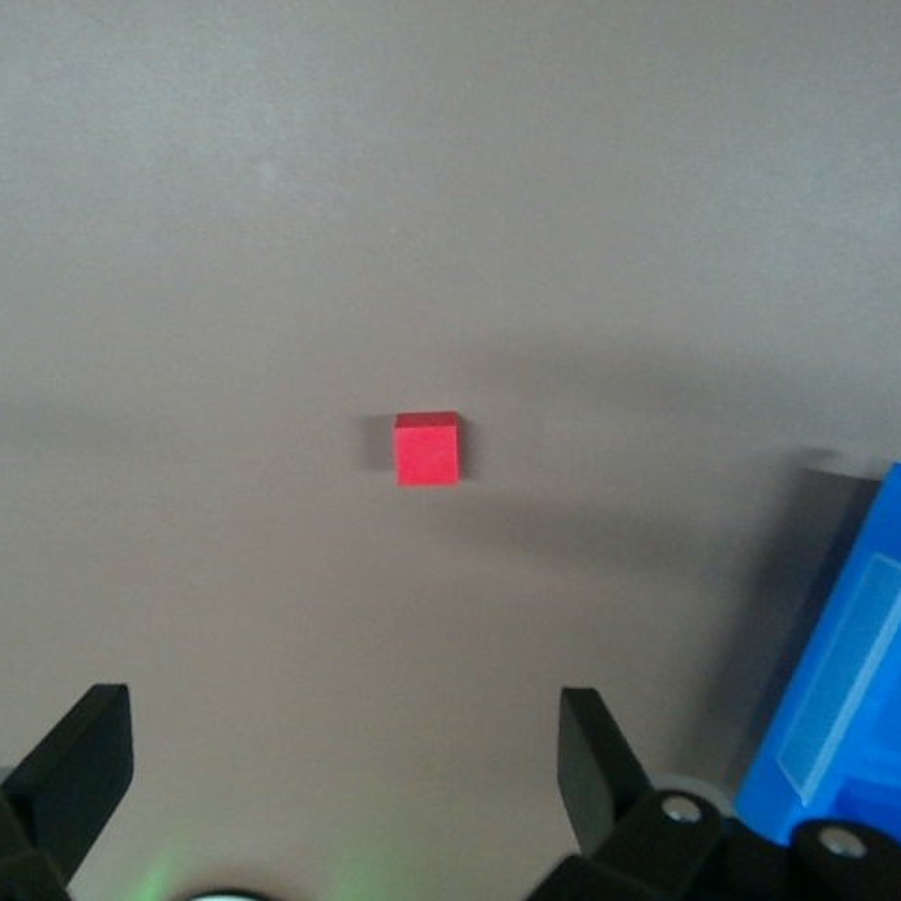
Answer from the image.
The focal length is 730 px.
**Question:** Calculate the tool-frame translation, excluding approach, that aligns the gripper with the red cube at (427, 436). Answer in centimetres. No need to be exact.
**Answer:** You'd move 3 cm right and 5 cm up.

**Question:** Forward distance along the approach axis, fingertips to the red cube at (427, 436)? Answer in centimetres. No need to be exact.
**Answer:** Something like 25 cm.

